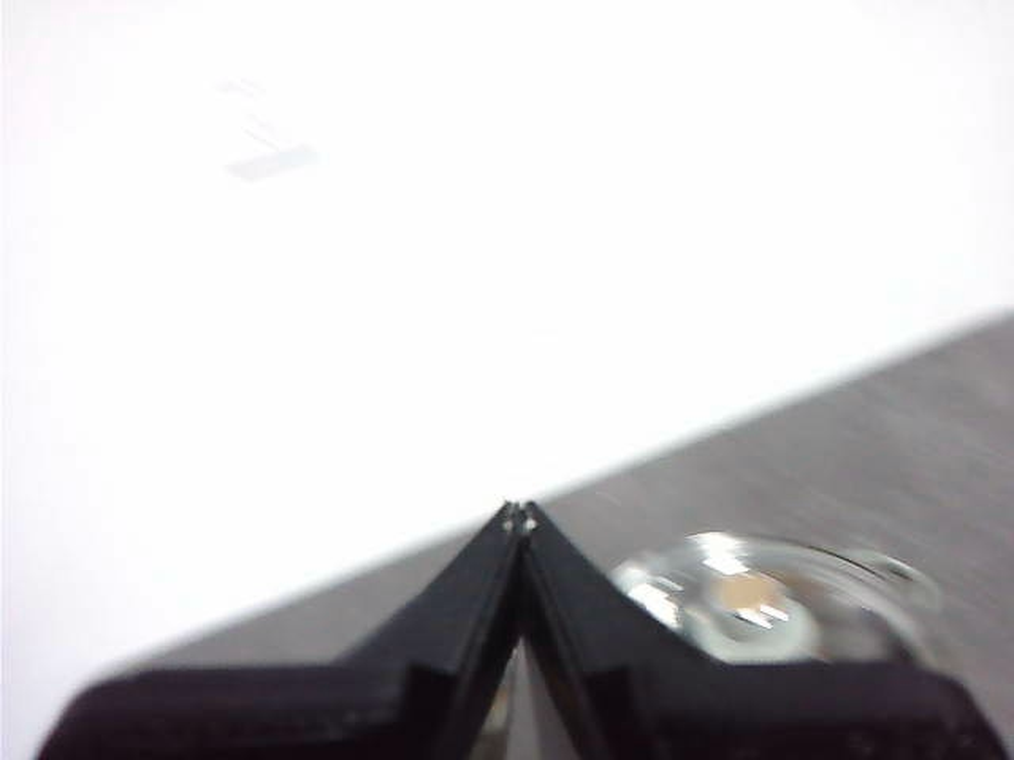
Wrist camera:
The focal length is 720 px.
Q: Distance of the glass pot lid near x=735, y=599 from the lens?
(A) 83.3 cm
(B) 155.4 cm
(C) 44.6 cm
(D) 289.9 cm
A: C
